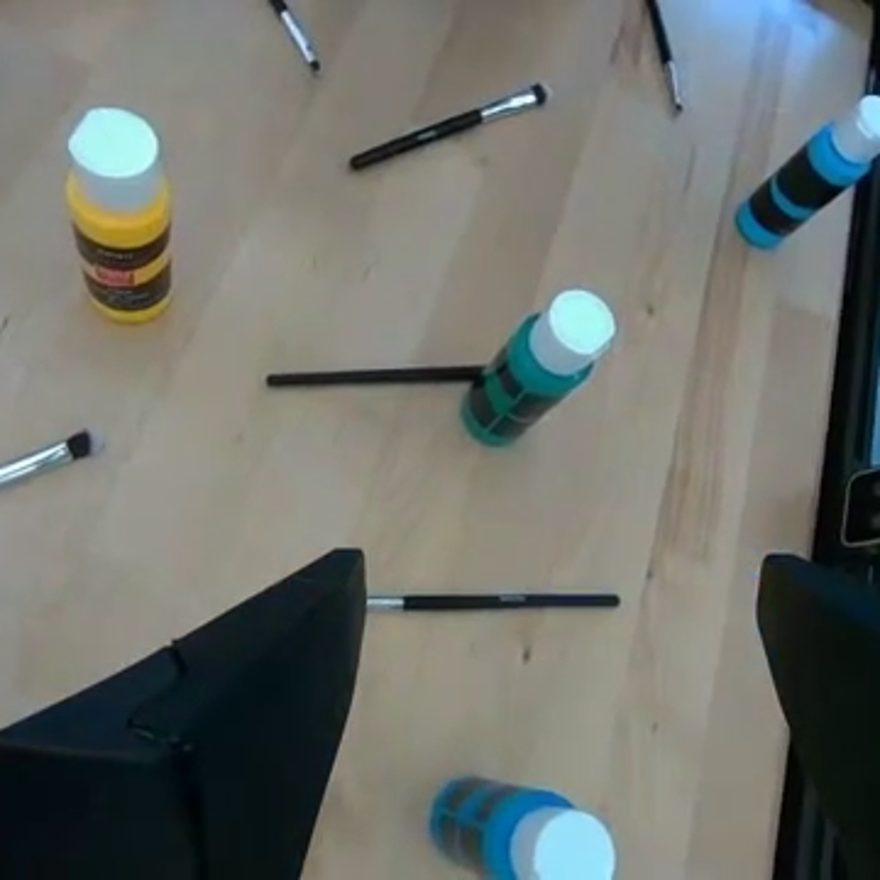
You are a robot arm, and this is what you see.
> From the camera's view, the teal bottle at (541, 367) is not on which side of the yellow bottle at (118, 187): right or left?
left
> Reading the picture as a north-up map, is the teal bottle at (541, 367) further south than the yellow bottle at (118, 187)?
yes
> Which has less clearance from the photo's top edge, the teal bottle at (541, 367) or the yellow bottle at (118, 187)?
the yellow bottle
> Suppose each object is pasted where the other one was. Is the teal bottle at (541, 367) now to the right or left of the yellow bottle at (118, 187)?
left
